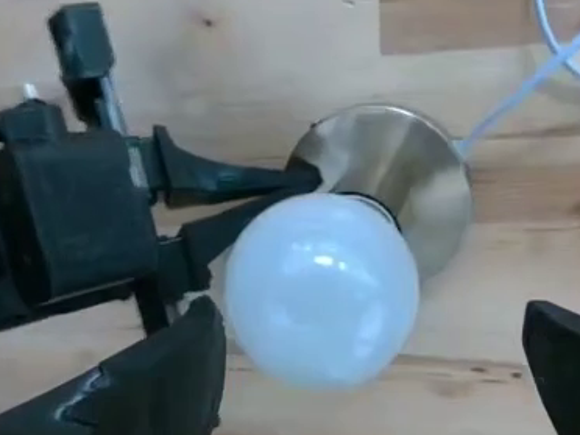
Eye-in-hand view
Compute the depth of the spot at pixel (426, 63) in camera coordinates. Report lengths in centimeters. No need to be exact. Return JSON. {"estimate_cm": 25}
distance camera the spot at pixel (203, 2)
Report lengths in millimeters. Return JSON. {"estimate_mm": 272}
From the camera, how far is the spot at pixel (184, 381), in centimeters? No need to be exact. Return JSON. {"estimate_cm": 8}
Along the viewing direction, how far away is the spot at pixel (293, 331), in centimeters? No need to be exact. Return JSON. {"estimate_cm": 14}
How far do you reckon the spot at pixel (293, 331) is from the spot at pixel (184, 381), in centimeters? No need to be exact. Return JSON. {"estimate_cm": 6}
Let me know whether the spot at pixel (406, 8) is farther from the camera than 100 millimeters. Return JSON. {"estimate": true}
